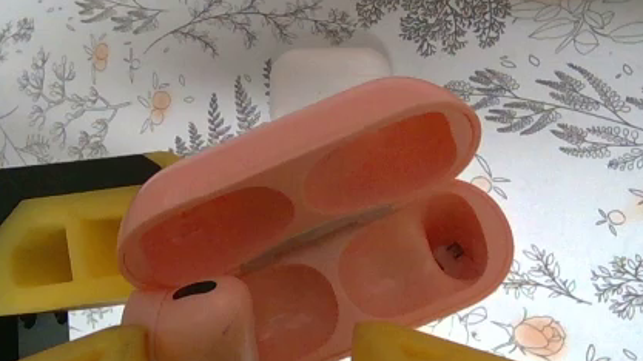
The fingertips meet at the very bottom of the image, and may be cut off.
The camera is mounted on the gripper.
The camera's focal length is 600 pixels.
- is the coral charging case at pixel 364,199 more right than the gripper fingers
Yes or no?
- Yes.
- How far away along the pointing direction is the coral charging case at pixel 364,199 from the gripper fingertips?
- Approx. 1.0 centimeters.
